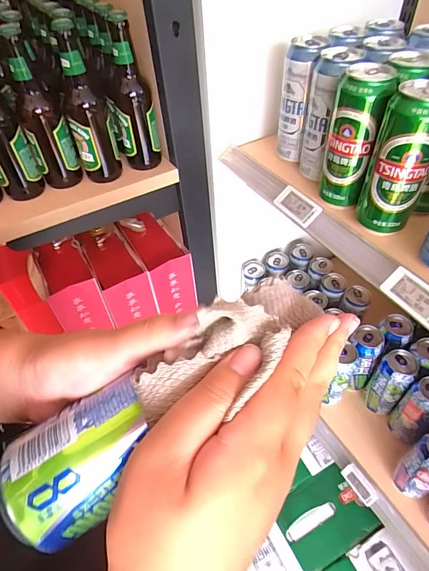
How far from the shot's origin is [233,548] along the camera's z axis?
15.9cm

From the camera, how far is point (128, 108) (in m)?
0.581

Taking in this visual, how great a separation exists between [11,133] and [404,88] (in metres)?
0.517

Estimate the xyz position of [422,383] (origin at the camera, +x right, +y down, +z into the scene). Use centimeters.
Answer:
(37.2, 17.5, 65.3)

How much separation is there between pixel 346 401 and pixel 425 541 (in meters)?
0.261

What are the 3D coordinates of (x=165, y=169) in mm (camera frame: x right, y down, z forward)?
(-84, -200, 629)

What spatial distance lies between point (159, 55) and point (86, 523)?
22.56 inches

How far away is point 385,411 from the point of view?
763 mm

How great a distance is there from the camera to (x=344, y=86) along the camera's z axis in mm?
415

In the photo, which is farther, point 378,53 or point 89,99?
point 89,99

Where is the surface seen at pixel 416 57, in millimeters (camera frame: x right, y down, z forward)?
(244, -276, 441)

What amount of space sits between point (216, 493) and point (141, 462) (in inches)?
1.41

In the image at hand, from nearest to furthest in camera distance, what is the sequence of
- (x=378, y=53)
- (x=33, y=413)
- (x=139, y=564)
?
1. (x=139, y=564)
2. (x=33, y=413)
3. (x=378, y=53)

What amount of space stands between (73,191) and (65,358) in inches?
18.12

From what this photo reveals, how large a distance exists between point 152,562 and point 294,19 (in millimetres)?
864

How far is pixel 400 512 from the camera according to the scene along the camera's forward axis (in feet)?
2.164

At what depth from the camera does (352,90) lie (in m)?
0.405

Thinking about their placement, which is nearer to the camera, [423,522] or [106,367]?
[106,367]

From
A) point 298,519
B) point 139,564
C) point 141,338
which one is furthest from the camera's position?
point 298,519

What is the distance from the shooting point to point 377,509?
678mm

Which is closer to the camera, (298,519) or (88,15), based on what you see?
(88,15)

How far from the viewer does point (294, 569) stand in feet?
2.278

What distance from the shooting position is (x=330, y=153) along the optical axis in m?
0.472
